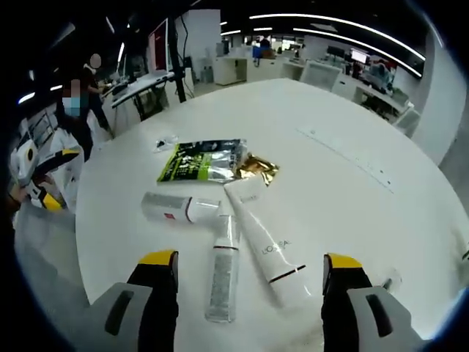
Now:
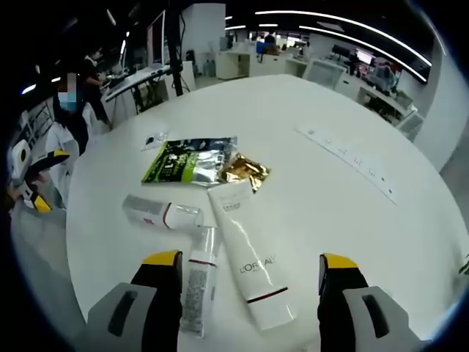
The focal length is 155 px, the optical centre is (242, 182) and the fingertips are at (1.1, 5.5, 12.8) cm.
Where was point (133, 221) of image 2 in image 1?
[152, 217]
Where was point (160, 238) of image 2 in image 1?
[180, 232]
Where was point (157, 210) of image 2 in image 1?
[178, 205]
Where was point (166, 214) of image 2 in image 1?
[188, 207]
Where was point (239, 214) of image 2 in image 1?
[257, 205]
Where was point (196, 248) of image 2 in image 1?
[220, 236]
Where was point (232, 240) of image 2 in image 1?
[252, 227]
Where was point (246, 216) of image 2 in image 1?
[263, 207]
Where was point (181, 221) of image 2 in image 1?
[202, 213]
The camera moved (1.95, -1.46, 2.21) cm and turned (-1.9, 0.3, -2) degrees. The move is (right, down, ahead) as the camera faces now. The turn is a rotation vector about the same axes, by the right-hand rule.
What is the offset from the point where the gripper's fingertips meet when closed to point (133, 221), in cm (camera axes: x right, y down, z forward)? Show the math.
Match in image 1: (152, 217)
Lens distortion: too large to triangulate
Depth by eye ≈ 18.6 cm
Right of the camera ≈ -16.5 cm
Down from the camera ≈ 5.9 cm
From the fingertips = (right, down, depth) − fingertips = (-16.5, 5.9, 18.6) − (1.1, 5.5, 12.8) = (-17.6, 0.4, 5.8) cm
If I closed now, would that point be between the fingertips? no
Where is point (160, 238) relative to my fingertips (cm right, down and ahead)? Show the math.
Match in image 1: (180, 232)
Lens distortion: too large to triangulate
Depth by eye ≈ 17.5 cm
Right of the camera ≈ -11.0 cm
Down from the camera ≈ 7.4 cm
From the fingertips = (right, down, depth) − fingertips = (-11.0, 7.4, 17.5) − (1.1, 5.5, 12.8) = (-12.1, 1.9, 4.7) cm
If I closed now, would that point be between the fingertips? no
